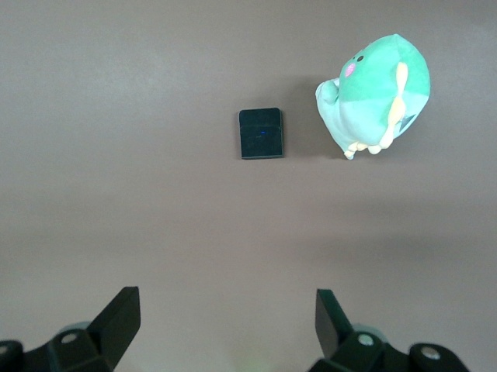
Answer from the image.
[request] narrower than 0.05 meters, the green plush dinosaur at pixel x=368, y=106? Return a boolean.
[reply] False
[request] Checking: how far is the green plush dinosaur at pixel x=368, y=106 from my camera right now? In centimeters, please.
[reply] The green plush dinosaur at pixel x=368, y=106 sits about 35.1 centimeters away.
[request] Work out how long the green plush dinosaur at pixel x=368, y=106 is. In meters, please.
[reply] close to 0.168 meters
